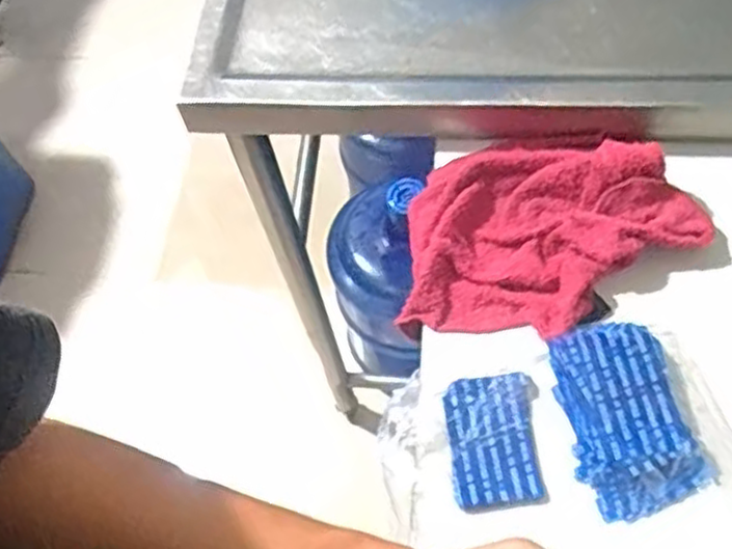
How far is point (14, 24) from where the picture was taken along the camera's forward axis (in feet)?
6.39

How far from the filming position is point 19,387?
1.097 ft

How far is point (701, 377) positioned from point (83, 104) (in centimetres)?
179.3

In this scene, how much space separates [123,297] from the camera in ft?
5.32

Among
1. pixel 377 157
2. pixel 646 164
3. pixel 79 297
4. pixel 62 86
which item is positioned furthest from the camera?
pixel 62 86

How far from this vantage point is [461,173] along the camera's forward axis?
589mm

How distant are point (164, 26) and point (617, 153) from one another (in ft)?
5.28

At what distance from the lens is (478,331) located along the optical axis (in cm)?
54.7

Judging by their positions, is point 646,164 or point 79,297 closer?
point 646,164

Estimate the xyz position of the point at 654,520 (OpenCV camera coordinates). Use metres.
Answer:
(0.180, 0.154, 0.475)

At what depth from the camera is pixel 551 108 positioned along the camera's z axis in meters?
0.58

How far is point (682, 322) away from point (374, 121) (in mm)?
283

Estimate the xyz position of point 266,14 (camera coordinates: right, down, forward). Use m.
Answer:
(-0.088, -0.230, 0.681)

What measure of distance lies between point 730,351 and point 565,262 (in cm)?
13.1

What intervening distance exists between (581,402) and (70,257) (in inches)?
53.27

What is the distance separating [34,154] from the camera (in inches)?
70.61

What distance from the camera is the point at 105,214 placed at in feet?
5.38

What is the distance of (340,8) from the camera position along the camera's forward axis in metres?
0.67

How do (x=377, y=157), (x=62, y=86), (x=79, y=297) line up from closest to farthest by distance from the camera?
1. (x=377, y=157)
2. (x=79, y=297)
3. (x=62, y=86)

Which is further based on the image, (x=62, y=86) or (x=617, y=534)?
(x=62, y=86)

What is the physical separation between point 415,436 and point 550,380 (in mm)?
103

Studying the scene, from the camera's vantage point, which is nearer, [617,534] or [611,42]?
[617,534]

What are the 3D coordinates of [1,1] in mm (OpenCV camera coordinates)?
(-889, -667, 1892)
